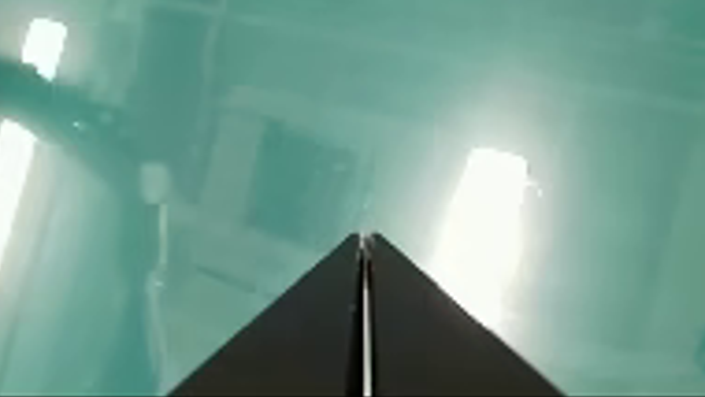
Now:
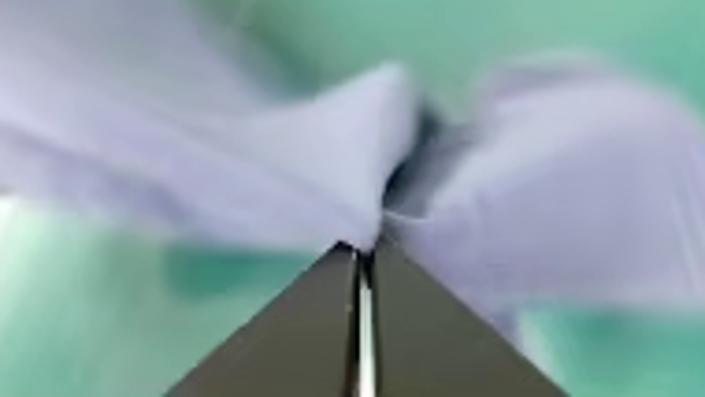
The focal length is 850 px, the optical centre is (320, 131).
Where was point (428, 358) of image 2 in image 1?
on the gripper
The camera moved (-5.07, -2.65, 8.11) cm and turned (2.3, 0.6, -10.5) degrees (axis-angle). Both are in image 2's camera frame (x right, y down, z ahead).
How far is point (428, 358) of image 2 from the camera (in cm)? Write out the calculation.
In image 1: it moves with the camera, so can't triangulate
Depth by eye ≈ 11.2 cm
